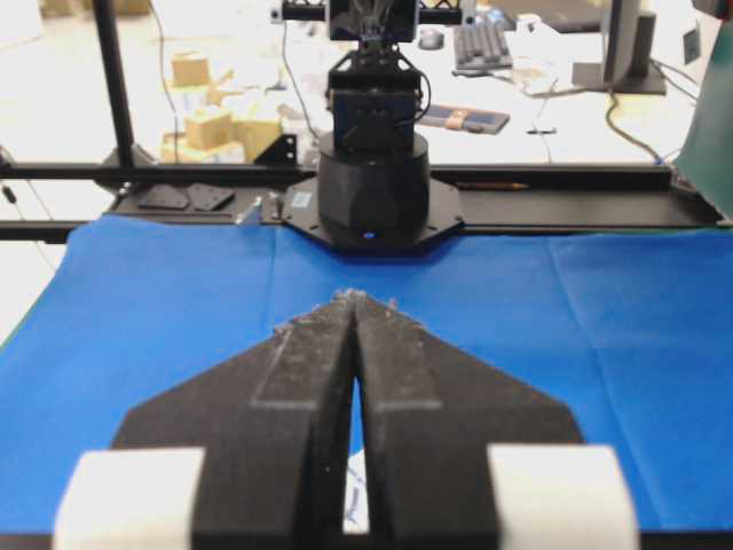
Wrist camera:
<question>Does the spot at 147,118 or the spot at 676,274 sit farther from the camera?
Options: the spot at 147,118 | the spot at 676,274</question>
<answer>the spot at 147,118</answer>
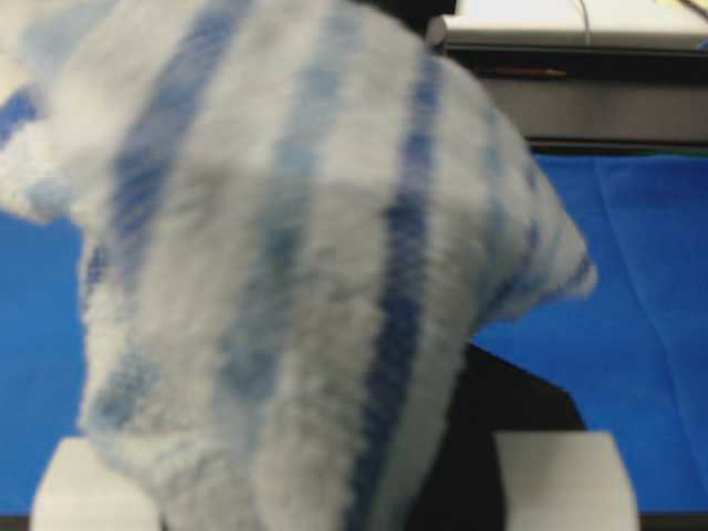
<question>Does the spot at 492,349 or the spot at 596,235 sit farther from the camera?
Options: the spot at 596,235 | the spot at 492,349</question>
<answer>the spot at 596,235</answer>
